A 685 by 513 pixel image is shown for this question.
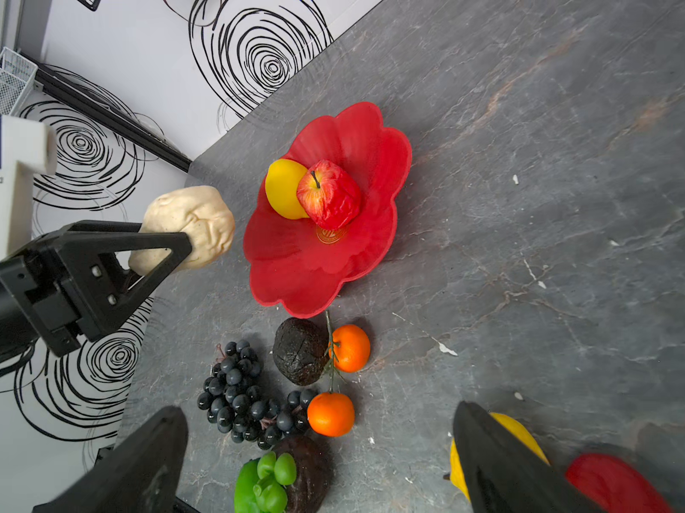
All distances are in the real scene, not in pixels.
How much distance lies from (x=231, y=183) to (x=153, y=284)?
0.46 metres

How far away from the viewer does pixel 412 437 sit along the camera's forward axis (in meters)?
0.25

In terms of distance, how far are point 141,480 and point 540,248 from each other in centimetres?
27.0

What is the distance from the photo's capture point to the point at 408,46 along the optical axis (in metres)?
0.40

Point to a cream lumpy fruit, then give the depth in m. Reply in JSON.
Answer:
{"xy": [192, 222], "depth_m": 0.221}

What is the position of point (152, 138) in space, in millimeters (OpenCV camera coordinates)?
(-562, -326, 797)

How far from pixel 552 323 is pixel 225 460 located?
0.39 meters

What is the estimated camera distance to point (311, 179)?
1.060 ft

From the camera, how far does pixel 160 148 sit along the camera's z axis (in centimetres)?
81.2

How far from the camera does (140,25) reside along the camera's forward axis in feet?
1.83

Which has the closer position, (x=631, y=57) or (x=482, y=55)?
(x=631, y=57)

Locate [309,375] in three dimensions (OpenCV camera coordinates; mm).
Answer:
(-34, 109, 280)

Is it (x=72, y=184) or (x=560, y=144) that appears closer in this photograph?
(x=560, y=144)

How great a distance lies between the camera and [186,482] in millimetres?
397

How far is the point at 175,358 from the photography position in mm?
527

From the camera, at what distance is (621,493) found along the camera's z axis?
6.26 inches

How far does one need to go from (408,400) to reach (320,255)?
18.8 cm

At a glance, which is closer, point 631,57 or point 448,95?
point 631,57
